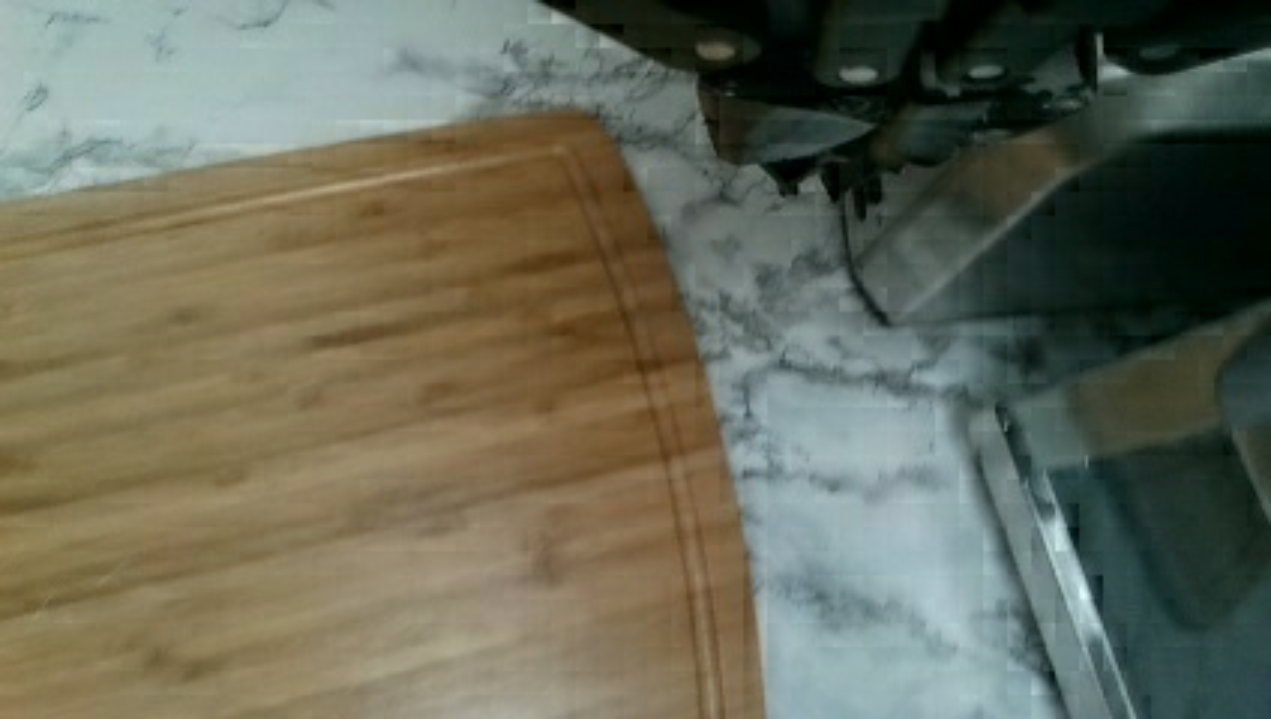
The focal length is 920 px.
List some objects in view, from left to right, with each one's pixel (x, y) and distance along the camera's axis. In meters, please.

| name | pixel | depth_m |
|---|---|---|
| wooden cutting board | [415, 426] | 0.363 |
| metallic sink | [1131, 495] | 0.353 |
| metallic sink | [1152, 193] | 0.290 |

